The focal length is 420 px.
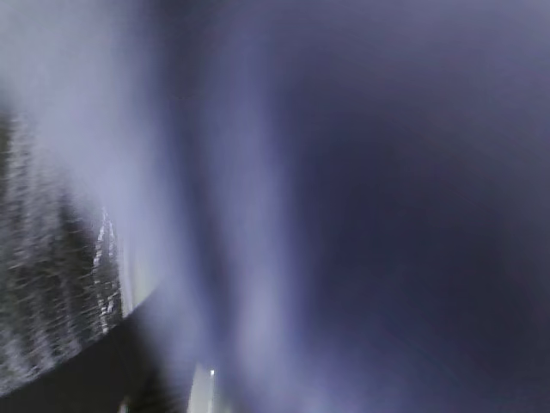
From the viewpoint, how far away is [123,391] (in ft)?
0.20

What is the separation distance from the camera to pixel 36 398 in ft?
0.19

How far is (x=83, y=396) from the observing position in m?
0.06

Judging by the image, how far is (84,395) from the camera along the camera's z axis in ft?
0.19

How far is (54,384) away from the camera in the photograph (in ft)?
0.20
